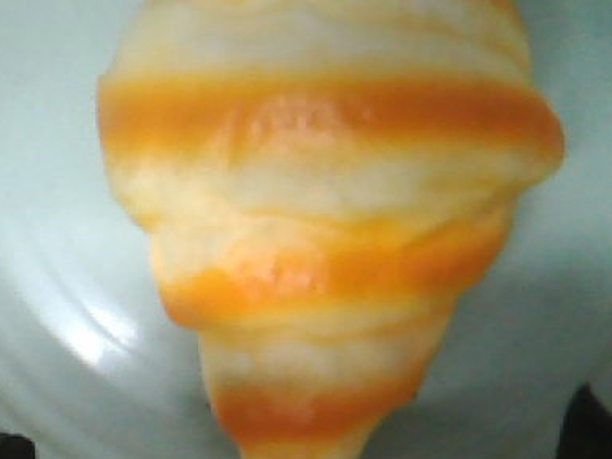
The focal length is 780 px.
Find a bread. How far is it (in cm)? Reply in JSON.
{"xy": [328, 130], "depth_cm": 11.9}
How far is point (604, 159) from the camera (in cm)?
16.5
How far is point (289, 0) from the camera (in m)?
0.122
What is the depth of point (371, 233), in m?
0.125
